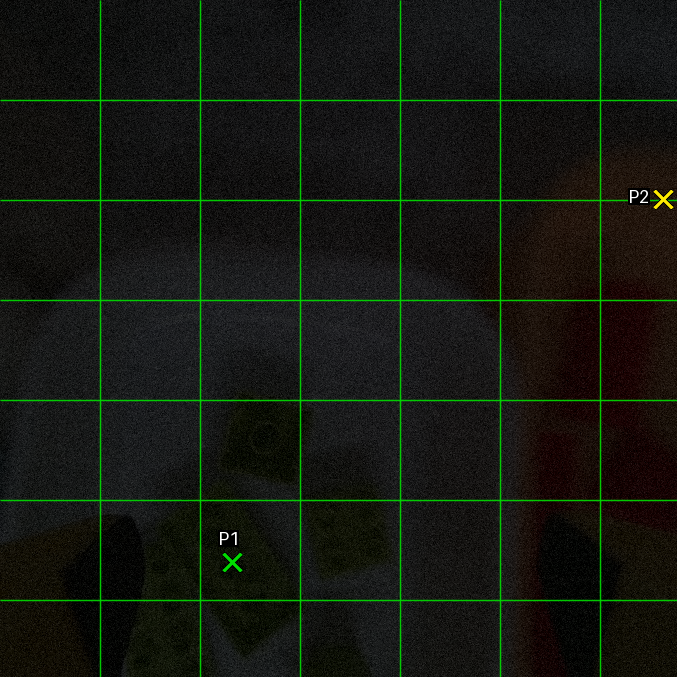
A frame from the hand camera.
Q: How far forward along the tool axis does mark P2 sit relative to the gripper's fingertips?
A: approx. 172 mm
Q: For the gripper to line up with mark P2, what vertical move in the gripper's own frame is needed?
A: up 23 mm
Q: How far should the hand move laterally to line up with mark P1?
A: left 41 mm
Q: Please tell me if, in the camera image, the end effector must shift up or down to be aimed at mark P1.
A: down
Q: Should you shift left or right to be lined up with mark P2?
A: right
